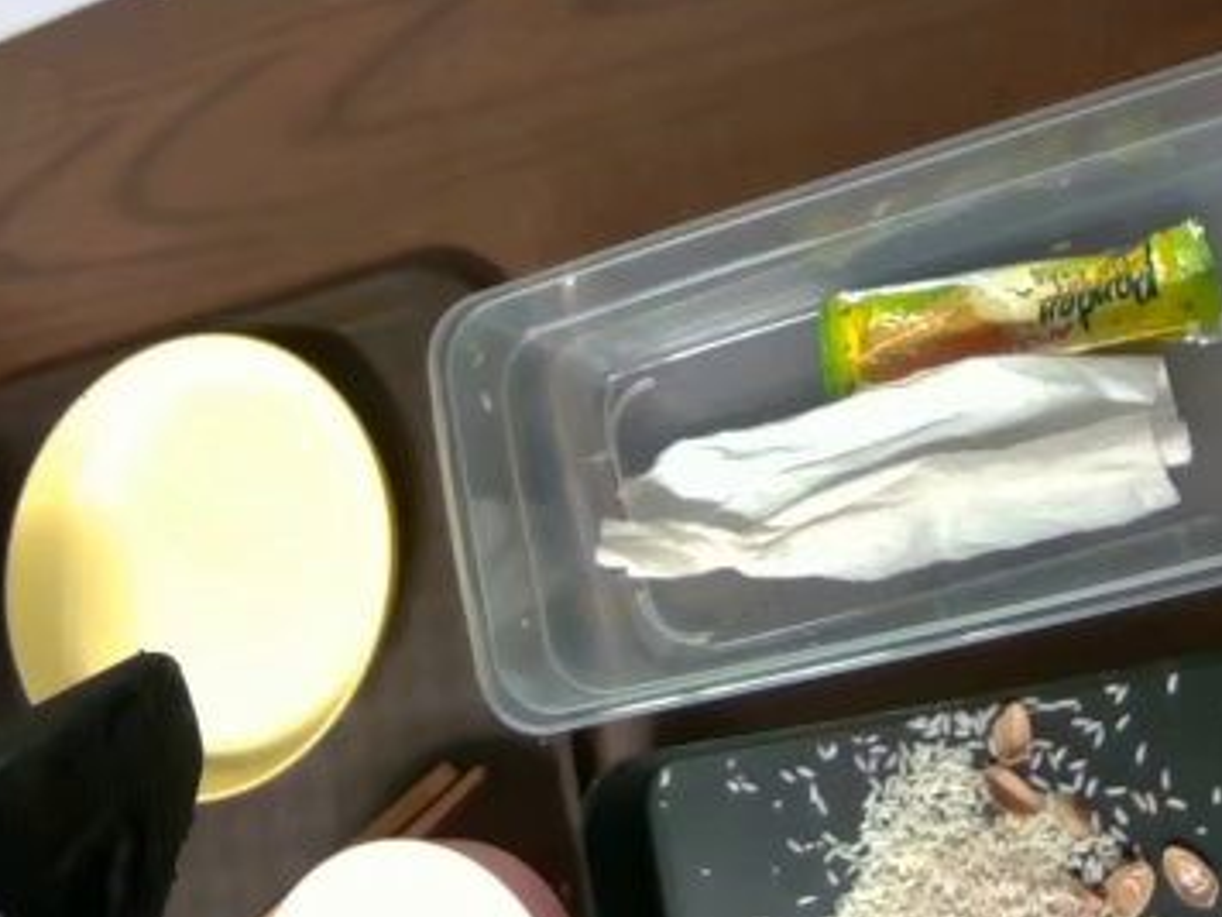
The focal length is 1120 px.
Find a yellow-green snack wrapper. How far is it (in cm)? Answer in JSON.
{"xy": [1134, 297], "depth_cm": 36.3}
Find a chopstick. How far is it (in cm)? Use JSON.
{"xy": [434, 798], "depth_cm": 42.2}
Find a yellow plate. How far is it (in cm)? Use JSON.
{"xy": [204, 544], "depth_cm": 46.9}
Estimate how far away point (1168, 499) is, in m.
0.350
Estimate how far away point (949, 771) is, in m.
0.376
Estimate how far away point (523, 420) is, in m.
0.391
